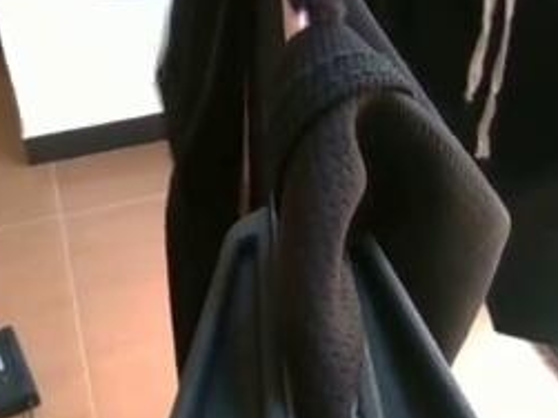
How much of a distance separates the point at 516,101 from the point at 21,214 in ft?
5.057

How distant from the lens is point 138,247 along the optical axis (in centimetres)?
178.0

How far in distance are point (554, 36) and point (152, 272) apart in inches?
49.72

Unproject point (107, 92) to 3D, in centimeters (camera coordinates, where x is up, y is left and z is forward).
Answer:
(33.5, 49.5, 208.7)

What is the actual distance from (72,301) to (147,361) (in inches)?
10.57

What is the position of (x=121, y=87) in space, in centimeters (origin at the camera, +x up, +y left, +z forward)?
(34.8, 45.7, 209.0)

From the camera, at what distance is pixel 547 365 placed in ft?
4.799

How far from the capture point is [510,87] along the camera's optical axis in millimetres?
632

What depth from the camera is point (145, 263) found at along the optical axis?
5.692ft

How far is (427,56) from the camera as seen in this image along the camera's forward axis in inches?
25.09

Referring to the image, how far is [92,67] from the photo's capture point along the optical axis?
2033 mm

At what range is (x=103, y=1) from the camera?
190.2 centimetres

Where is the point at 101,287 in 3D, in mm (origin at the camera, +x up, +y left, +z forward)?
(-187, 419, 1666)

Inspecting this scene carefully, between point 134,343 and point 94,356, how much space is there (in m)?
0.090

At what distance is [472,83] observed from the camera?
641 mm

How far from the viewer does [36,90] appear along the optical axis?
6.630 ft
